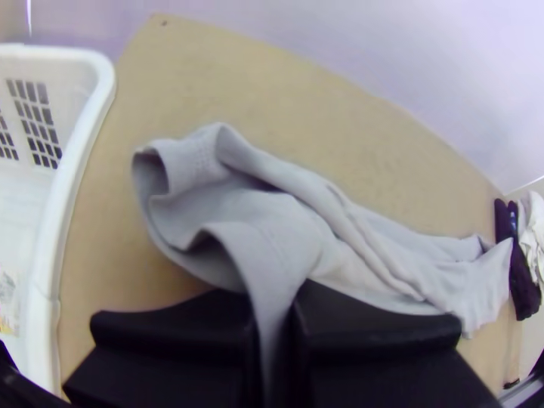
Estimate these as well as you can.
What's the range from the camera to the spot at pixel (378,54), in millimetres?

434 millimetres

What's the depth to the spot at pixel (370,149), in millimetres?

330 millimetres

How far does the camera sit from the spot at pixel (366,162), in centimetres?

31.6 centimetres

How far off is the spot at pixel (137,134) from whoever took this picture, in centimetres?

19.8 centimetres

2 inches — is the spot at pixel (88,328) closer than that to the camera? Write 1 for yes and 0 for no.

0

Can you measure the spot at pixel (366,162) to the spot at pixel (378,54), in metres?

0.292 metres

